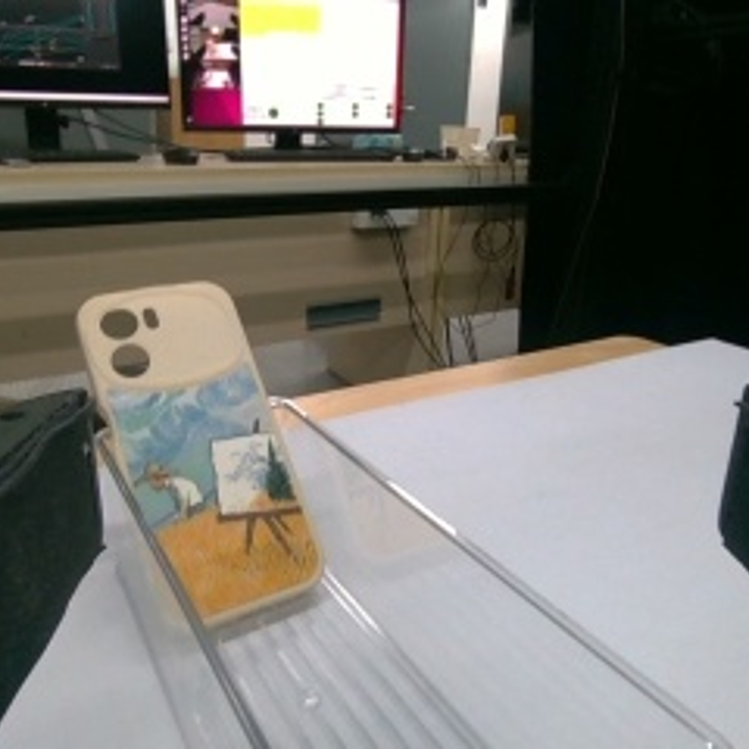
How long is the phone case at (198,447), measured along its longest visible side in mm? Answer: about 166 mm
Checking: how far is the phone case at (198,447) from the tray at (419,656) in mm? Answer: about 135 mm
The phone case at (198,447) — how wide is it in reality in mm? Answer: about 76 mm
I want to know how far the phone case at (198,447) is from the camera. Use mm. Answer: about 319 mm
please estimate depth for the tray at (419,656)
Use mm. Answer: about 283 mm
